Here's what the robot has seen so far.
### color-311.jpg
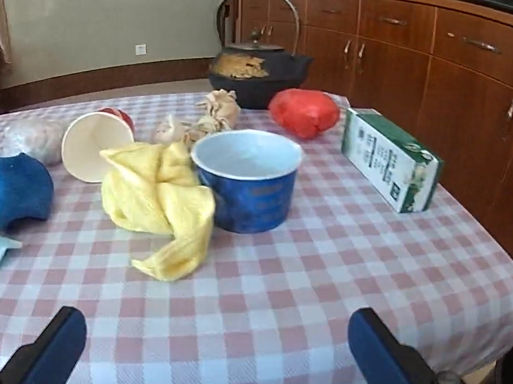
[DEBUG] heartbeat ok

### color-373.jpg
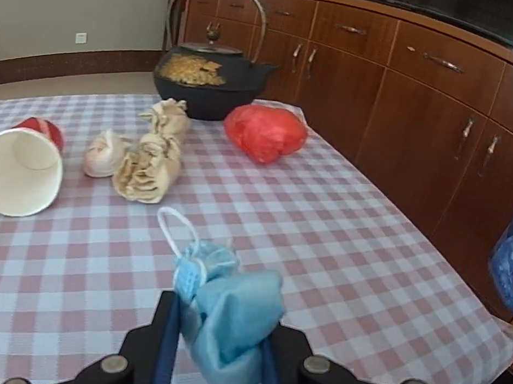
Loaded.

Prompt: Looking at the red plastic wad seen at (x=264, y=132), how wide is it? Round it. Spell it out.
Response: seven centimetres

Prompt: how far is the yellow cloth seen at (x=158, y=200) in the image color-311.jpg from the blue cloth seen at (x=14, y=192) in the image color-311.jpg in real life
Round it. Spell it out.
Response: thirteen centimetres

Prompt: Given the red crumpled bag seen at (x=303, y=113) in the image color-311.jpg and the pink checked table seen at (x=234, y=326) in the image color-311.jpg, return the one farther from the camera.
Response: the red crumpled bag

